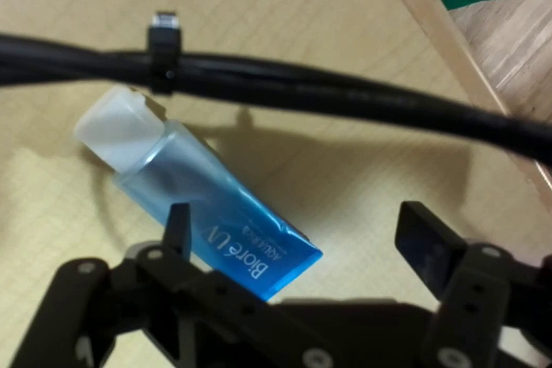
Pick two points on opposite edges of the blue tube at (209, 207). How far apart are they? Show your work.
True size ≈ 13.2 cm
Endpoints: (93, 105), (292, 280)
Size in the image = √((292 - 93)² + (280 - 105)²) = 265 px
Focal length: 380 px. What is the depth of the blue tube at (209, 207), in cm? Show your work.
Distance from the camera = focal length · true size / size in the image = 380 · 13.2 / 265 = 18.9 cm
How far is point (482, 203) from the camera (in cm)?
26.6
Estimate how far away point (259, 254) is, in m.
0.197
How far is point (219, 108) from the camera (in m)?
0.194
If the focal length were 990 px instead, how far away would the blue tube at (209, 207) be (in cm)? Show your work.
Distance from the camera = focal length · true size / size in the image = 990 · 13.2 / 265 = 49.3 cm
